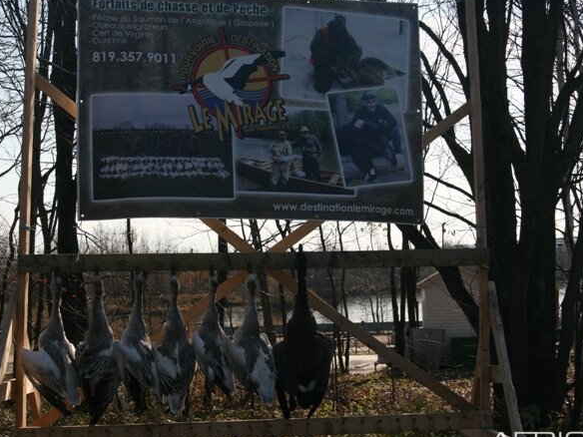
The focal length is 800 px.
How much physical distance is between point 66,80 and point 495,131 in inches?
349

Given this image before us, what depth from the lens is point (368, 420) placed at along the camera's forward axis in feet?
15.2

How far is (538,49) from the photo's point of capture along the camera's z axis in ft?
20.8

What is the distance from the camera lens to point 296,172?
16.9 ft

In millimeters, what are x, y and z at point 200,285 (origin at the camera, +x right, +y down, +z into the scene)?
(-2671, 1969, 23357)

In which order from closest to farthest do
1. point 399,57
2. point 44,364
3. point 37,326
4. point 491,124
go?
point 44,364
point 399,57
point 491,124
point 37,326

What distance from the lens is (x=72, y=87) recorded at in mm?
13098

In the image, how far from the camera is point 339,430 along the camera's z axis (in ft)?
15.1

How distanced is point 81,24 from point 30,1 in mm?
332

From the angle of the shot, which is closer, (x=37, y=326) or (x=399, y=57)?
(x=399, y=57)

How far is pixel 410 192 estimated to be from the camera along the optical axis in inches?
209

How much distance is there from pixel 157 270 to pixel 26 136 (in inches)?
47.0

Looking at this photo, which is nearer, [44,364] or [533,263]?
[44,364]

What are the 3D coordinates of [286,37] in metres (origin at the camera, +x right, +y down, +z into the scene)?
(-0.04, -1.19, 5.26)

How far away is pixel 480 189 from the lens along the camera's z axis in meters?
5.20

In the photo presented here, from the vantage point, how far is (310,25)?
17.3ft

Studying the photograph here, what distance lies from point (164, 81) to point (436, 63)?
496 cm

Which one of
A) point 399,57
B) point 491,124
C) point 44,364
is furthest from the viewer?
point 491,124

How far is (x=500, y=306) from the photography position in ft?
20.5

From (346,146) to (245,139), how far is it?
26.6 inches

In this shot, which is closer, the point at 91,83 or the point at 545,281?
the point at 91,83

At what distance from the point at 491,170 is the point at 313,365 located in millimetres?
2737

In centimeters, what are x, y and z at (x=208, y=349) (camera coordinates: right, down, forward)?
(-46, 73, 443)
